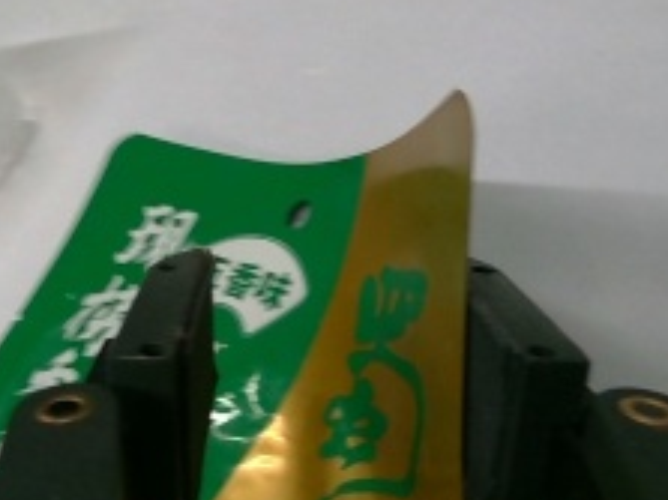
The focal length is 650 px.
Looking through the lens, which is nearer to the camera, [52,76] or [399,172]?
[399,172]

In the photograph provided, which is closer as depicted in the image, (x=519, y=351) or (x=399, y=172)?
(x=519, y=351)

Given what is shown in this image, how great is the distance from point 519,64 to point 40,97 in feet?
0.734

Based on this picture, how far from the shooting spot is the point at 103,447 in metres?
0.061

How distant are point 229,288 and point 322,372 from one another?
0.163 ft

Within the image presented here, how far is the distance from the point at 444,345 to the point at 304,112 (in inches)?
4.44

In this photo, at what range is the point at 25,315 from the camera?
181 millimetres

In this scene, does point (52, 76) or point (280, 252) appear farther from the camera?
point (52, 76)

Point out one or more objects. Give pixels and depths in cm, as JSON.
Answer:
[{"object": "packet", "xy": [334, 372], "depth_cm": 10.6}]

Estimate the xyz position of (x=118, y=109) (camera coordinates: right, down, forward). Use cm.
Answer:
(-8.4, -5.4, 24.7)

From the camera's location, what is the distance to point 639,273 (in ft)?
0.386

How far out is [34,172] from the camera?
253 mm

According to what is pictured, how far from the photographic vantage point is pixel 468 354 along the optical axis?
3.46 inches

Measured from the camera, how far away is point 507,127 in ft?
0.492

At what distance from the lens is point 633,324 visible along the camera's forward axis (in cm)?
11.3

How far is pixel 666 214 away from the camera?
12.2cm

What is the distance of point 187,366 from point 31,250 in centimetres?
17.2

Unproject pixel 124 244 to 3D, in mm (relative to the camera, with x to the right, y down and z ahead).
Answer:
(-59, -2, 179)
